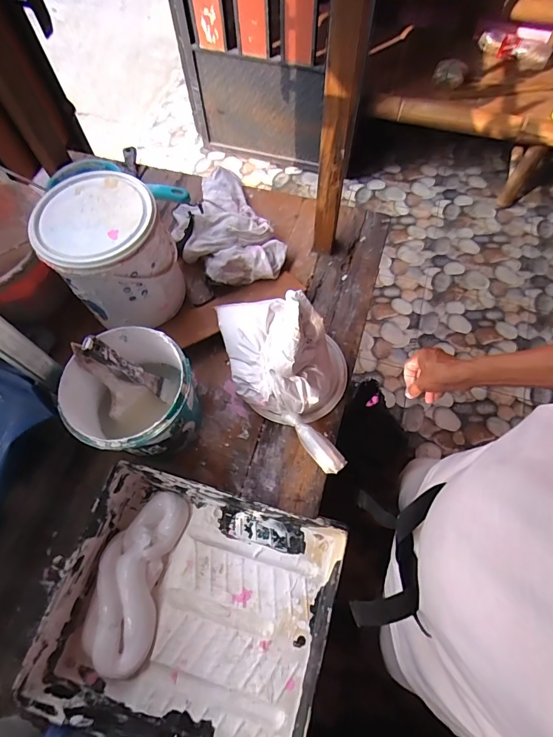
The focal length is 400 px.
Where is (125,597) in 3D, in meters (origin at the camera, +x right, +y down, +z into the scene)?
(-0.203, 0.309, 0.532)

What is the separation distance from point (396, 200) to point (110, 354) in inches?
69.52

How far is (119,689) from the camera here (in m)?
0.509

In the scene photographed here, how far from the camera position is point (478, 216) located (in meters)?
1.853

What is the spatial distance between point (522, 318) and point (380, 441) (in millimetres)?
828

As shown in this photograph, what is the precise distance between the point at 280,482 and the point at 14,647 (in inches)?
16.82

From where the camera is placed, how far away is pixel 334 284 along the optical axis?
77.3 centimetres

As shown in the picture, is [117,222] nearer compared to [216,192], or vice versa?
[117,222]

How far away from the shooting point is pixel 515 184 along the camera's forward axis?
174.9 cm

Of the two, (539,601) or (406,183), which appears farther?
(406,183)

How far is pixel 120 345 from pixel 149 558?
306 millimetres

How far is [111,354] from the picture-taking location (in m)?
0.546

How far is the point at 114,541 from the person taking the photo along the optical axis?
1.869 ft

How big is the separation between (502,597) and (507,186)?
6.534 ft

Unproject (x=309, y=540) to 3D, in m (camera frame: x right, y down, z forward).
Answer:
(0.048, 0.249, 0.572)

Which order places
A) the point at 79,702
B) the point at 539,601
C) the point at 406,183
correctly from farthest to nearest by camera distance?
the point at 406,183 → the point at 79,702 → the point at 539,601

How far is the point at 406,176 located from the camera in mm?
1975

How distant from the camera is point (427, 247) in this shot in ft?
5.761

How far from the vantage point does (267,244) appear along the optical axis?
0.768m

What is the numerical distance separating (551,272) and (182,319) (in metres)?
1.703

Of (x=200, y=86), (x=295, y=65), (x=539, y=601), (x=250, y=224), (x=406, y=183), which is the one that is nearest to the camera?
(x=539, y=601)

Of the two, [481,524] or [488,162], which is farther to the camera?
[488,162]

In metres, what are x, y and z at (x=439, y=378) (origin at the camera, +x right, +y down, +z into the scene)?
(0.238, 0.014, 0.579)
